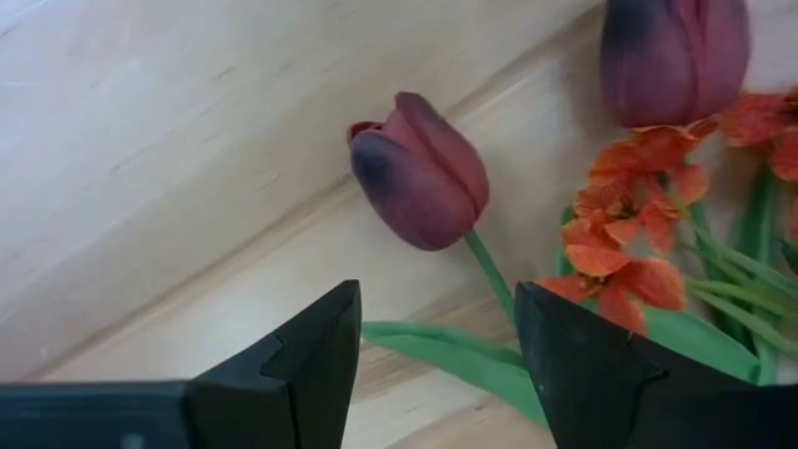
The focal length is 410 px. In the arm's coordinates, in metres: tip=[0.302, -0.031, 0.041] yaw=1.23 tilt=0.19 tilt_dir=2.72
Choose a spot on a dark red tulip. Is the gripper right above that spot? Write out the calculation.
Dark red tulip: at (418, 168)
Where the gripper would land: (429, 264)
Error right in the picture ≈ -0.006 m
Error up in the picture ≈ 0.035 m
Picture right, in the arm's axes = (cos(yaw), sin(yaw)) = (cos(1.23), sin(1.23)) = (0.334, 0.942)
Picture up, in the arm's axes = (-sin(yaw), cos(yaw)) = (-0.942, 0.334)
Move = error right × picture right + error up × picture up = -0.006 × (0.334, 0.942) + 0.035 × (-0.942, 0.334) = (-0.035, 0.006) m
Target = tip + move = (0.302, -0.031) + (-0.035, 0.006) = (0.267, -0.025) m
Distance to move = √((-0.035)² + 0.006²) = 0.036 m
Lined up (within 0.02 m)? 0.036 ≥ 0.02, so no
